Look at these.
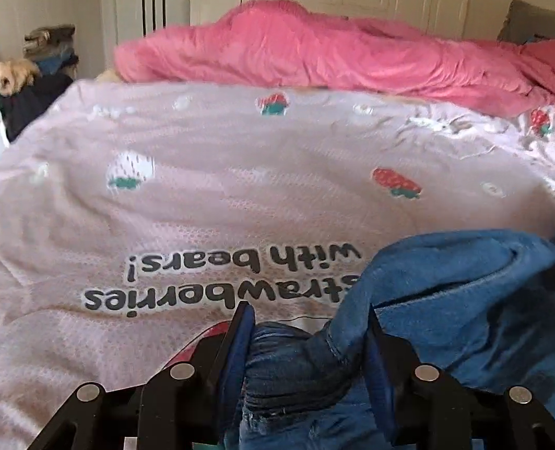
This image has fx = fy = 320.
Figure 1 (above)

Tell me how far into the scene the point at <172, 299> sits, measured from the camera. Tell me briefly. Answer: It's roughly 8.3 in from the lens.
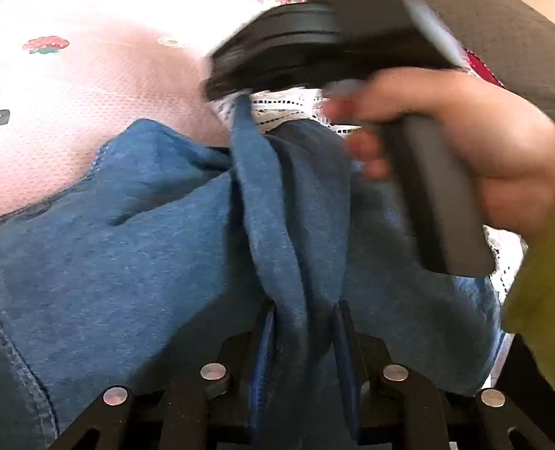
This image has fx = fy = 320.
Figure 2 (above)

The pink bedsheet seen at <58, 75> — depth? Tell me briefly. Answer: 8.1 in from the camera.
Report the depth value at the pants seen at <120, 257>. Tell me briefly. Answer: Around 3.9 in.
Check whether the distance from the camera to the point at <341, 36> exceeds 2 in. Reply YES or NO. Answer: YES
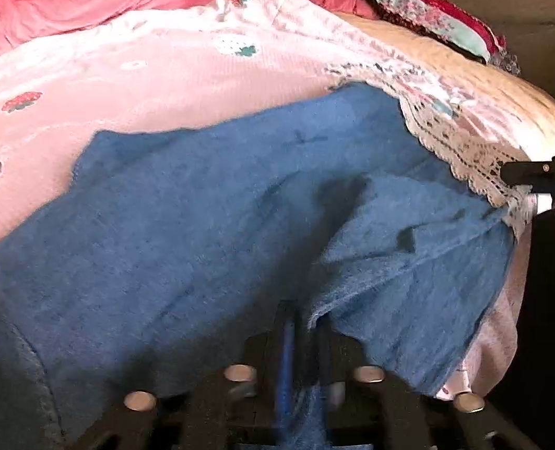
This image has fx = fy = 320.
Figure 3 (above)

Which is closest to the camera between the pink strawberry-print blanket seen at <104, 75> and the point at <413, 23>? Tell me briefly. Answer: Looks like the pink strawberry-print blanket seen at <104, 75>.
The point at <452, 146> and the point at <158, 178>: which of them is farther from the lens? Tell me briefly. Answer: My answer is the point at <452, 146>.
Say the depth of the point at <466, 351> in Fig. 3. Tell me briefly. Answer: Roughly 4.9 in.
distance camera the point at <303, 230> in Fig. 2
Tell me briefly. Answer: About 6.1 in.
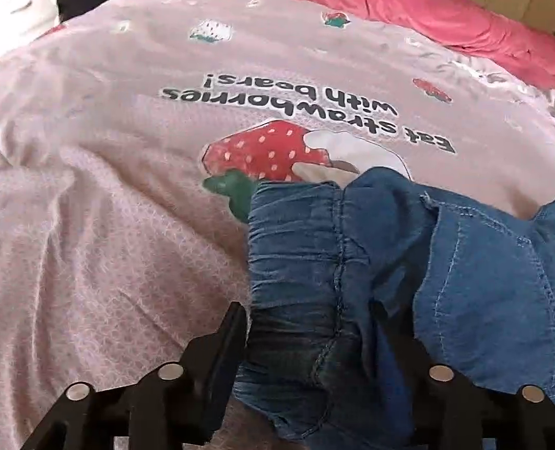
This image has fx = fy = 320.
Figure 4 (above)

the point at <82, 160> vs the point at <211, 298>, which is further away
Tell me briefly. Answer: The point at <82, 160> lies farther out.
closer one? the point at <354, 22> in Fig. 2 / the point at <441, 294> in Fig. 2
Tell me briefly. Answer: The point at <354, 22> in Fig. 2 is in front.
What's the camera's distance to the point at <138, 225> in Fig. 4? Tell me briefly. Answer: Close to 5.8 in.
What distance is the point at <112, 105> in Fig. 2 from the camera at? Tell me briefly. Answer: Roughly 8.1 in.
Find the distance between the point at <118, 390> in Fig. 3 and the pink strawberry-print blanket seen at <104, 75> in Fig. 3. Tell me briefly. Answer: It comes to 14.2 in.
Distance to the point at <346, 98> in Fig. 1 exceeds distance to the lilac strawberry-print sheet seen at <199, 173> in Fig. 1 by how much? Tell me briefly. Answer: The point at <346, 98> in Fig. 1 is farther by 7.9 in.
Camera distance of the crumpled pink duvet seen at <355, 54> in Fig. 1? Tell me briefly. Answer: That's 25.7 in.
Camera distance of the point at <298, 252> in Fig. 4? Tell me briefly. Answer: I'd estimate 4.4 in.
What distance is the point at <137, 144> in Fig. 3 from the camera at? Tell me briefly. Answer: Roughly 6.5 in from the viewpoint.
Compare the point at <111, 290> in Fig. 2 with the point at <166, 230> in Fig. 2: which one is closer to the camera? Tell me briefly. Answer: Should be the point at <111, 290> in Fig. 2.
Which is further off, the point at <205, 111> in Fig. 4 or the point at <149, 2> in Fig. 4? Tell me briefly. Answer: The point at <149, 2> in Fig. 4 sits farther back.
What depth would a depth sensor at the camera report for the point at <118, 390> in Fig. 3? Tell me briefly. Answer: Depth: 3.5 in.
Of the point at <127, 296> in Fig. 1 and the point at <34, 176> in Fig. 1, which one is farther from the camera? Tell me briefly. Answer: The point at <34, 176> in Fig. 1, by depth.
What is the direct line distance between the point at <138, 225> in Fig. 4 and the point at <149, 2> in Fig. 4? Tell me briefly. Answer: Somewhere around 21.8 in.
